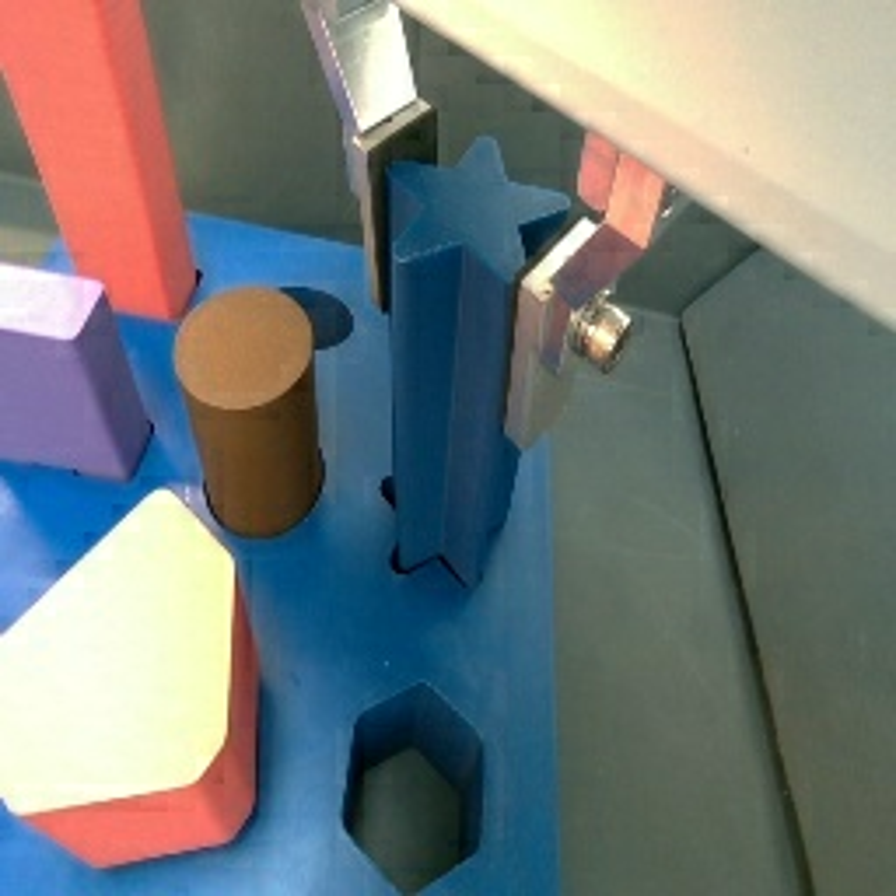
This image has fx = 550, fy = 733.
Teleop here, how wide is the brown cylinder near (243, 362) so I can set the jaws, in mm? 35 millimetres
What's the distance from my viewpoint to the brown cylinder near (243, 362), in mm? 159 millimetres
